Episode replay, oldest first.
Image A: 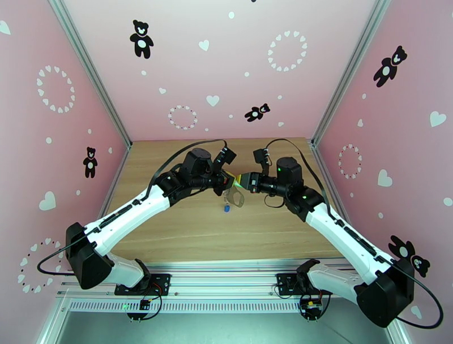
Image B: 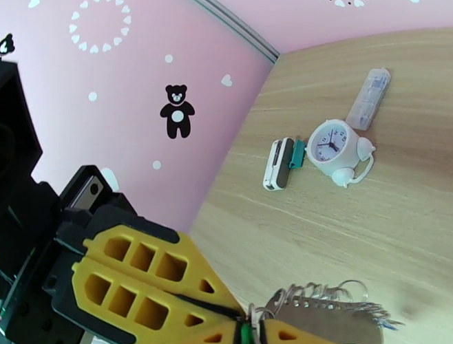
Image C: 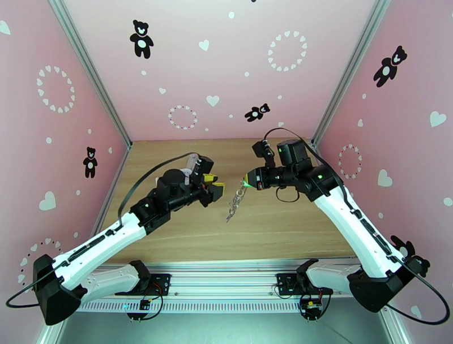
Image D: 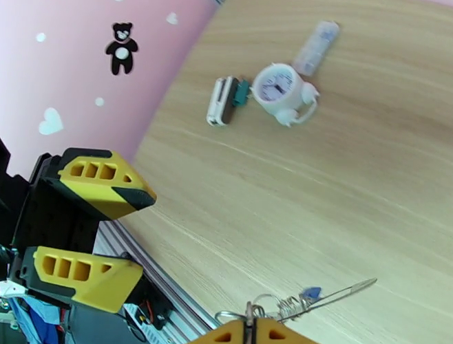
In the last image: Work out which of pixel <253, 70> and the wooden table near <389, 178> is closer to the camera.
The wooden table near <389, 178>
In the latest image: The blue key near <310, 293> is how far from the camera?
36.2 cm
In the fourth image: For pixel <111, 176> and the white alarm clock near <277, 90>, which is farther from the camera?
The white alarm clock near <277, 90>
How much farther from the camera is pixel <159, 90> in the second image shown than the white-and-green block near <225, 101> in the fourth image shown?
19.2 cm
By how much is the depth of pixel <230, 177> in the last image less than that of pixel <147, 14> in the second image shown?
18.0 cm
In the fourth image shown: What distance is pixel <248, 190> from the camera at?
48.2 cm
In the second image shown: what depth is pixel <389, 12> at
43.7 cm
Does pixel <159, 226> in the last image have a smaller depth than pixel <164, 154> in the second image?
Yes
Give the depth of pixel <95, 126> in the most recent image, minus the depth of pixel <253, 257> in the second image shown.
20.1 cm
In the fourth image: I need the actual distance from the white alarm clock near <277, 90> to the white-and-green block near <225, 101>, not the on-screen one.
11.6 cm
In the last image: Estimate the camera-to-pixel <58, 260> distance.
13.1 cm
